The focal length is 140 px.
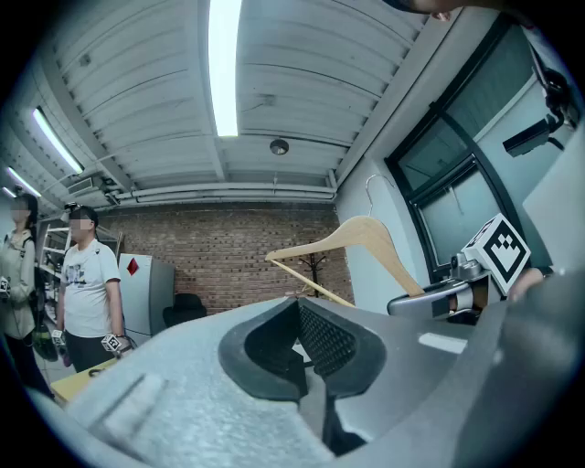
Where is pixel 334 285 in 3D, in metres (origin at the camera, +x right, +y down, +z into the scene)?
(0.589, 0.781, 1.912)

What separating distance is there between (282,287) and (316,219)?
117.0 centimetres

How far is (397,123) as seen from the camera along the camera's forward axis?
1005 millimetres

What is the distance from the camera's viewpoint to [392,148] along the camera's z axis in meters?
1.323

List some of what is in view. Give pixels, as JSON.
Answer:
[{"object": "hanger", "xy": [366, 240]}]

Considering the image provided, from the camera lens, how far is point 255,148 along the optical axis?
5.104ft

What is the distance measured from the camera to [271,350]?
70 mm

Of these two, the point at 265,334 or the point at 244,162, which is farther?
the point at 244,162

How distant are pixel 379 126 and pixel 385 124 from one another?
0.227 ft

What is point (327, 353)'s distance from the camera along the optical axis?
6.7 cm

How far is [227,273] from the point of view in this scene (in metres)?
1.671

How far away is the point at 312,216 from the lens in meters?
2.228

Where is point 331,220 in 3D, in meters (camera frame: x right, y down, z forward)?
(0.630, -0.201, 2.275)

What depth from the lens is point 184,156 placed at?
4.659 ft

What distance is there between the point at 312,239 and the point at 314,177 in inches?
40.79

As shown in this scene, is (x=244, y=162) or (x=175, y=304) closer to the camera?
(x=175, y=304)

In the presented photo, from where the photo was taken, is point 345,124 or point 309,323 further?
point 345,124

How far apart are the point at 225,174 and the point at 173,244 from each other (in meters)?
1.265
